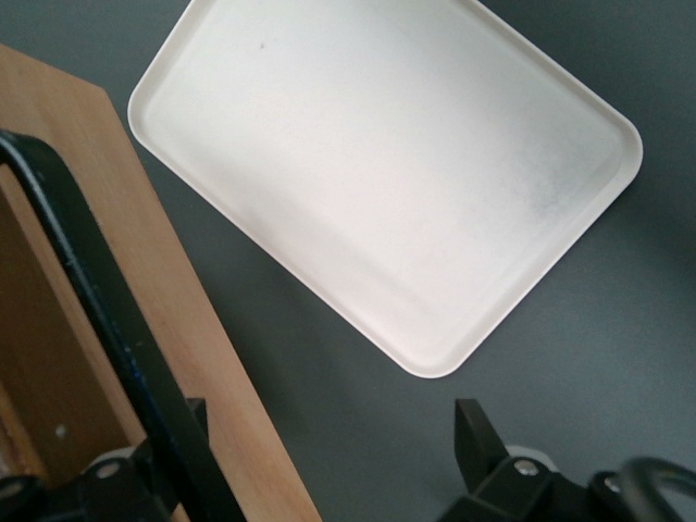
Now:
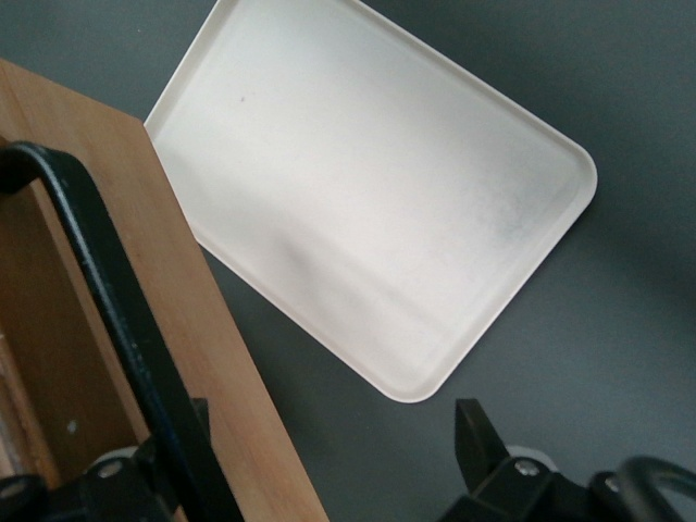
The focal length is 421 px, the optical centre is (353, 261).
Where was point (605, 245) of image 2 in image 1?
[641, 225]
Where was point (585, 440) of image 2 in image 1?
[602, 420]
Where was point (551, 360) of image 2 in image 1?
[576, 340]
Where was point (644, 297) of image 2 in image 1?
[676, 280]
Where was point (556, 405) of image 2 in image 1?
[577, 384]
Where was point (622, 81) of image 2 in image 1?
[679, 50]
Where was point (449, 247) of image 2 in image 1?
[481, 220]
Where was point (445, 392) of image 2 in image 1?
[465, 368]
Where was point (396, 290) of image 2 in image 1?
[421, 263]
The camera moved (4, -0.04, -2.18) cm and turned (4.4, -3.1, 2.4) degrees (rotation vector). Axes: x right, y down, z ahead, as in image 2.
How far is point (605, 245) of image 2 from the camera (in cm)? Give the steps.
In image 1: (641, 225)
Lens distortion: small
Corrected for the turn = (641, 225) rotated by (-4.4, 3.1, -2.4) degrees = (673, 244)
Disparity in x = 673 - 605 = 68 px
Pixels from centre = 673 - 353 = 320 px
Depth = (focal length × move right - pixels from centre × move ahead) / disparity = (421 × 4 - 320 × (-2.18)) / 68 = (1684 - (-697.6)) / 68 = 2381.6 / 68 = 35.0 cm
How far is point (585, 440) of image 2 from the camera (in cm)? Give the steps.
In image 1: (602, 420)
Lens distortion: small
Corrected for the turn = (602, 420) rotated by (-4.4, 3.1, -2.4) degrees = (650, 453)
Disparity in x = 650 - 585 = 65 px
Pixels from centre = 650 - 353 = 297 px
Depth = (focal length × move right - pixels from centre × move ahead) / disparity = (421 × 4 - 297 × (-2.18)) / 65 = (1684 - (-647.46)) / 65 = 2331.46 / 65 = 35.9 cm
